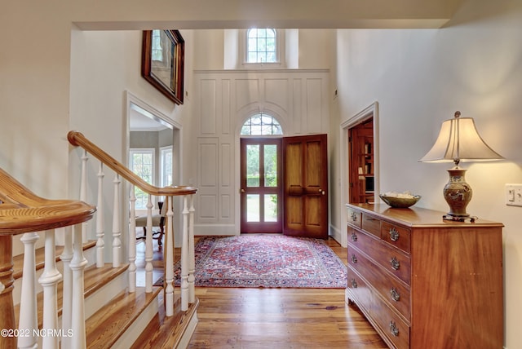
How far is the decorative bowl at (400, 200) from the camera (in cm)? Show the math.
Edge pixels: (379, 197), (420, 198)
Actual span ≈ 32.1 cm
Apparent span = √((420 - 379)² + (198 - 197)²) = 41 px
Focal length ≈ 250 px
Distance from the camera = focal length × actual span / apparent span = 250 × 32.1 / 41 = 195.7 cm
